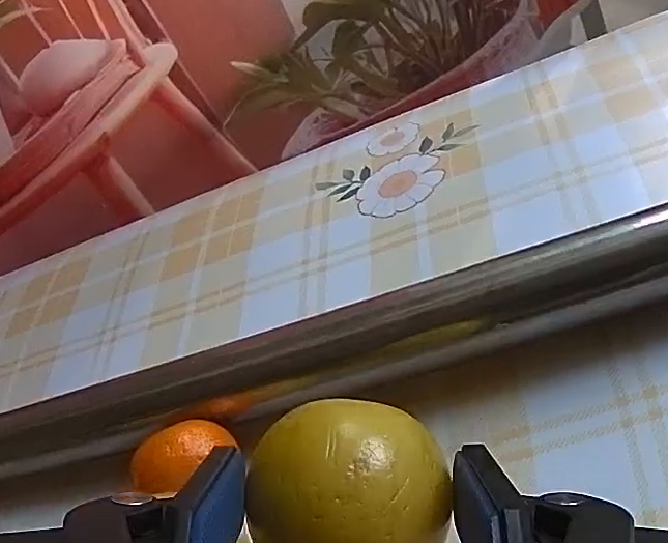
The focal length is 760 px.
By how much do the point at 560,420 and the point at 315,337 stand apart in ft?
0.25

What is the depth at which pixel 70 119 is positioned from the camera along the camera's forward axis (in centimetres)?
63.9

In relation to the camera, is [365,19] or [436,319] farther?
[365,19]

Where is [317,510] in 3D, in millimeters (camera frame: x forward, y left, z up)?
(123, 3, -39)

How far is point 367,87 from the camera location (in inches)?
31.09

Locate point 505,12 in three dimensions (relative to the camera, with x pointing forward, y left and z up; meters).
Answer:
(0.817, -0.190, 0.289)

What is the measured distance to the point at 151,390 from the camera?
0.25 m

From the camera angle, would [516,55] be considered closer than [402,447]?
No

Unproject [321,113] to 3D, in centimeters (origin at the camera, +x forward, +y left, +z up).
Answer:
(78.2, 1.3, 16.1)

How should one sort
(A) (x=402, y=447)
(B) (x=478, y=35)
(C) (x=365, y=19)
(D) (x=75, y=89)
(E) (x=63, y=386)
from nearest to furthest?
(A) (x=402, y=447), (E) (x=63, y=386), (D) (x=75, y=89), (C) (x=365, y=19), (B) (x=478, y=35)

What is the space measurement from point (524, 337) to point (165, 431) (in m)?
0.11

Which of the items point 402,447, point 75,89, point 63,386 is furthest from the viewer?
point 75,89

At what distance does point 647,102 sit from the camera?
283 millimetres

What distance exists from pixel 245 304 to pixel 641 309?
155 mm

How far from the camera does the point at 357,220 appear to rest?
314 millimetres

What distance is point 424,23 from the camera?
0.78 m

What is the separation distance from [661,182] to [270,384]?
0.487ft

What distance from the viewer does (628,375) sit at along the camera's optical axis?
207 millimetres

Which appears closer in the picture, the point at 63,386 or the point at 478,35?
the point at 63,386

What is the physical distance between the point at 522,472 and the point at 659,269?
0.07m

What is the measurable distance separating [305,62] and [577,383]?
0.59m

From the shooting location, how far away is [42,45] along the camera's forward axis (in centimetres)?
60.3

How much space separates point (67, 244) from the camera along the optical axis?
0.68 meters
